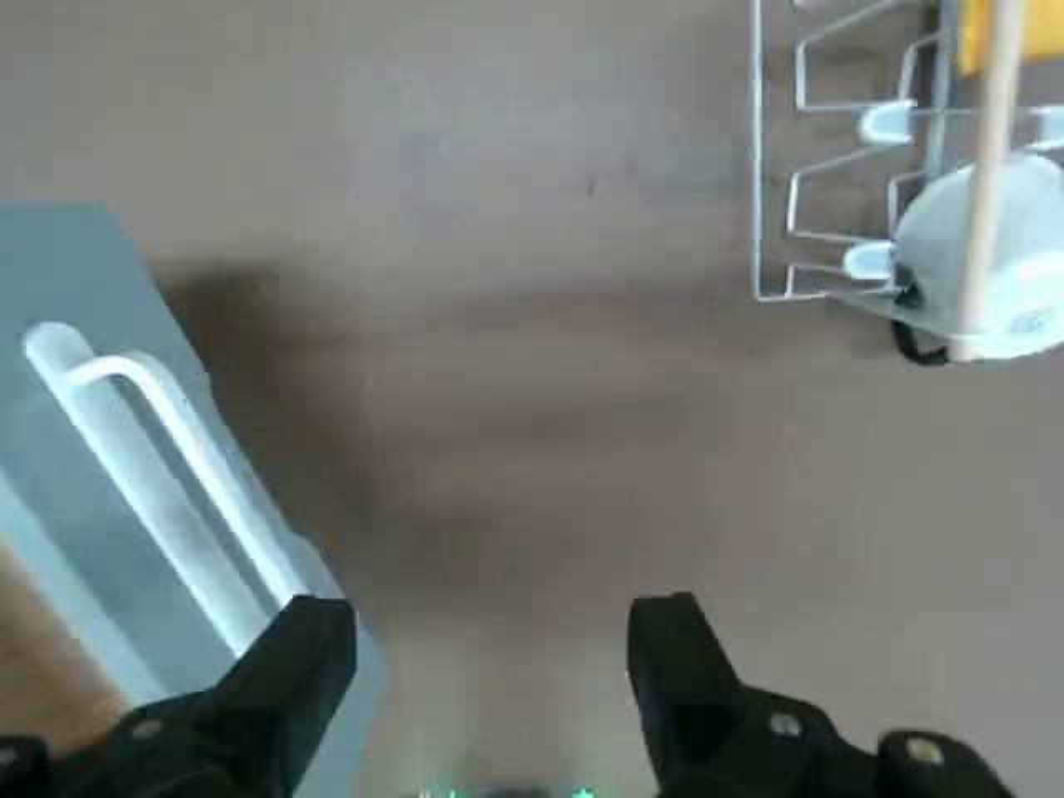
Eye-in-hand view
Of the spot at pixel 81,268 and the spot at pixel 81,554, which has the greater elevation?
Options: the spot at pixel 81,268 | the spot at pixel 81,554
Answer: the spot at pixel 81,554
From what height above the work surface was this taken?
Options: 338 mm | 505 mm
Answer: 505 mm
